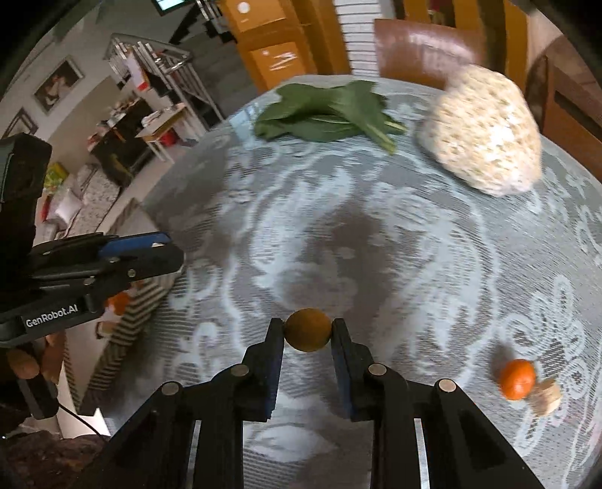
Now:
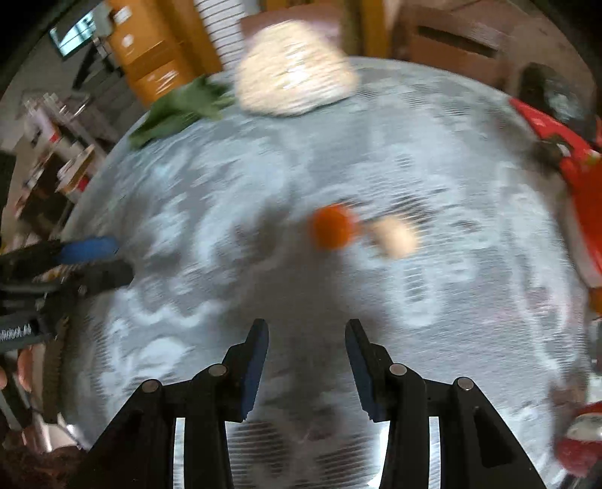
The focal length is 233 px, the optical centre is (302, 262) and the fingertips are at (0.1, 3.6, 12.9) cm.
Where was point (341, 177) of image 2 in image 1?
[520, 307]
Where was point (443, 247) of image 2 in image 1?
[561, 395]
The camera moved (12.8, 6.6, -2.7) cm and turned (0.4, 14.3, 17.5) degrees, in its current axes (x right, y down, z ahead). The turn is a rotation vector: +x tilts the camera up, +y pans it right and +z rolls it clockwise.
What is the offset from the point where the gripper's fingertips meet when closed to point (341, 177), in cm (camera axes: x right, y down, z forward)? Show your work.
In image 1: (520, 307)
Lens distortion: too large to triangulate
Depth by eye ~ 21.1 cm
Right of the camera ~ 3.7 cm
Down from the camera ~ -8.1 cm
From the fingertips = (right, down, depth) - fingertips = (3.7, -8.1, 21.1) - (0.1, 3.6, 12.9) = (3.6, -11.7, 8.2) cm
Between the fingers? no
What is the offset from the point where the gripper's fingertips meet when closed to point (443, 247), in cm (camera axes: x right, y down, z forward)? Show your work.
In image 1: (561, 395)
Lens distortion: too large to triangulate
Depth by eye ~ 16.7 cm
Right of the camera ~ 11.6 cm
Down from the camera ~ -1.3 cm
From the fingertips = (right, down, depth) - fingertips = (11.6, -1.3, 16.7) - (0.1, 3.6, 12.9) = (11.5, -4.9, 3.8) cm
Between the fingers? no
